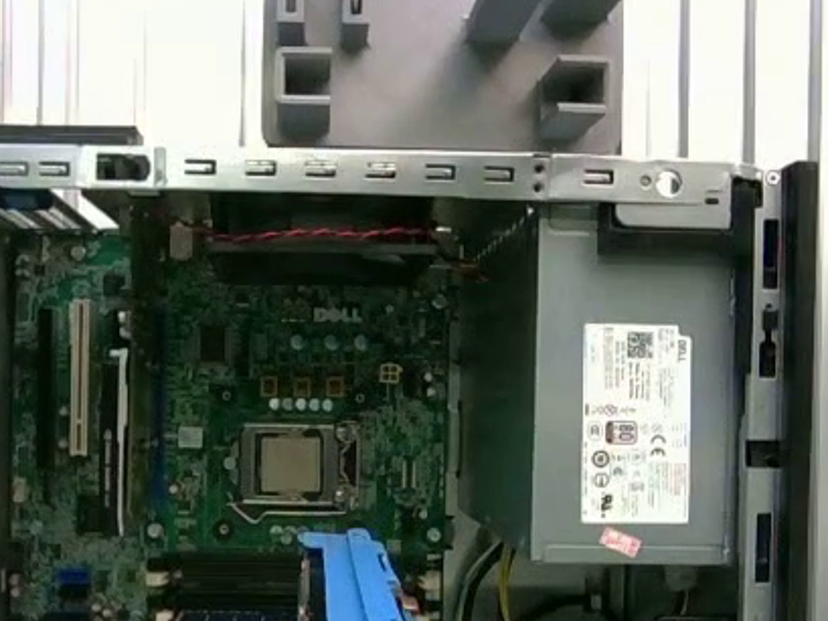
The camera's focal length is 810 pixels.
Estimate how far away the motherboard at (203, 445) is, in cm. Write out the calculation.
Actual span ≈ 24.3 cm
Edge pixels: (12, 443), (447, 449)
Span in the image = √((447 − 12)² + (449 − 443)²) = 435 px
Depth = focal length × actual span / span in the image = 810 × 24.3 / 435 = 45.2 cm
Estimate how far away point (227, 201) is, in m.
0.303
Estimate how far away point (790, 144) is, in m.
0.469
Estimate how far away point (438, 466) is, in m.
0.452
